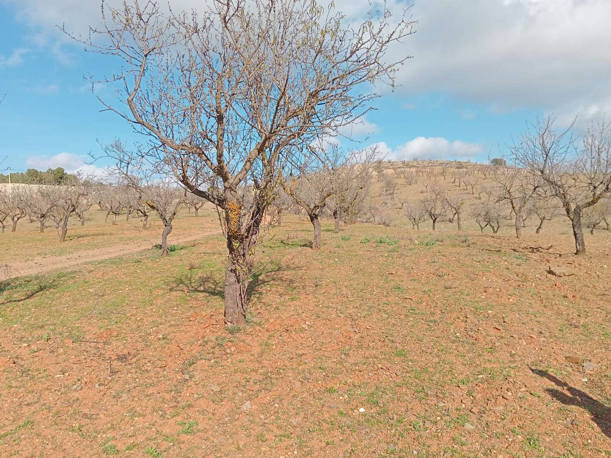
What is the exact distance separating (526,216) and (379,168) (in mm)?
19221

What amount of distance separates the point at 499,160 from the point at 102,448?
1058 inches

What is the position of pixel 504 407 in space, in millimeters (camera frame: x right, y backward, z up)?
(2764, -4598, -2489)

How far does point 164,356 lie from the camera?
6.21 metres

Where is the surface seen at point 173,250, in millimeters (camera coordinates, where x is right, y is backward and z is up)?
(-7314, -18281, -1195)

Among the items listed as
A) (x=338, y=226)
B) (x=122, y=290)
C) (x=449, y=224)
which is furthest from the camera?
(x=449, y=224)

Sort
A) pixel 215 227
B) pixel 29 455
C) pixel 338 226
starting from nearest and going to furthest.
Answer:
pixel 29 455, pixel 338 226, pixel 215 227

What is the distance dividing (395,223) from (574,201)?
3343 centimetres

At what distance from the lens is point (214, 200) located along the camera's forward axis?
7.00 m

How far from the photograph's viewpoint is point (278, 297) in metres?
9.31

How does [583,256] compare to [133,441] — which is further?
[583,256]

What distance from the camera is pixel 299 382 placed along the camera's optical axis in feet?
17.7

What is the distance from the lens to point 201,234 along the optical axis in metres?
28.7

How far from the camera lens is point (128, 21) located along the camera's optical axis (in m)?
5.94

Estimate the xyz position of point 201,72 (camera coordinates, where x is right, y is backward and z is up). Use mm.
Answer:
(-2074, -6609, 3129)

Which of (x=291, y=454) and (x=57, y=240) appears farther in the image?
(x=57, y=240)

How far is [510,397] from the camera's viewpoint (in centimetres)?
479

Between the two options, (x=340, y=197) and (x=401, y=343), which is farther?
(x=340, y=197)

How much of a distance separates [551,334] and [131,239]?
27.2m

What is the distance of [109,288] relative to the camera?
10445 millimetres

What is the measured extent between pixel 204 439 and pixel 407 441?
2.53 m

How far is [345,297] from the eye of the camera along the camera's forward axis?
9141mm

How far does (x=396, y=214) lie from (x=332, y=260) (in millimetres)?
44244
